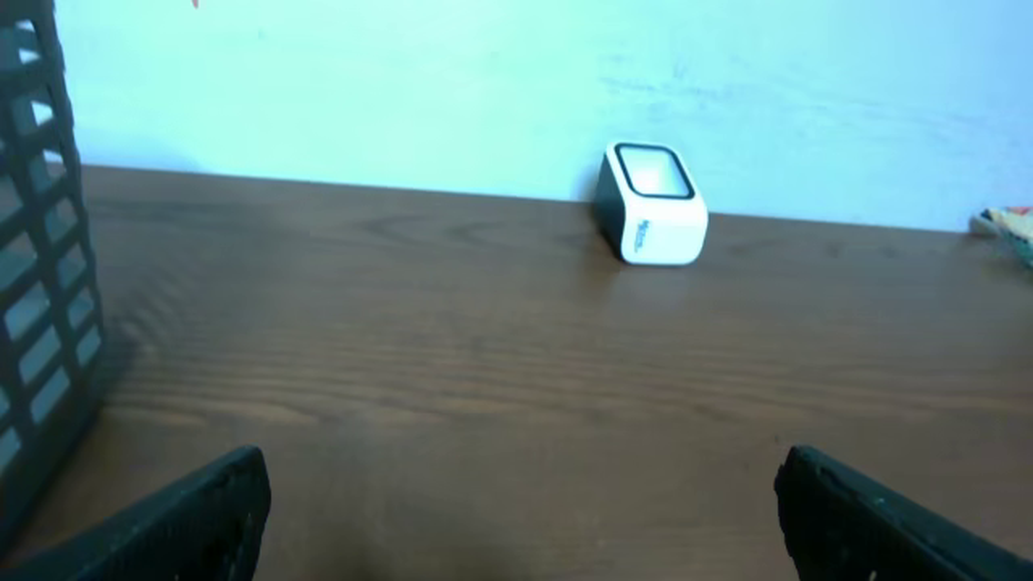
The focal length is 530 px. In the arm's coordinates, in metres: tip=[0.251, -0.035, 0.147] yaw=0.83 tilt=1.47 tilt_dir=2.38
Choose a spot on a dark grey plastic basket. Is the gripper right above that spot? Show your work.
Dark grey plastic basket: pixel (52, 330)
Going straight down, the gripper lands: below the image
Gap right in the image: about -0.193 m
Gap up in the image: about 0.121 m
Image right, in the arm's axes = (cos(yaw), sin(yaw)) = (cos(0.83), sin(0.83)) = (0.675, 0.738)
Image up, in the arm's axes = (-sin(yaw), cos(yaw)) = (-0.738, 0.675)
Move = gap right * image right + gap up * image up = -0.193 * (0.675, 0.738) + 0.121 * (-0.738, 0.675) = (-0.220, -0.061) m
New position = tip + move = (0.251, -0.035) + (-0.220, -0.061) = (0.031, -0.096) m
Length of the move = sqrt((-0.220)^2 + (-0.061)^2) = 0.228 m
Lined up (within 0.02 m)? 0.228 >= 0.02, so no
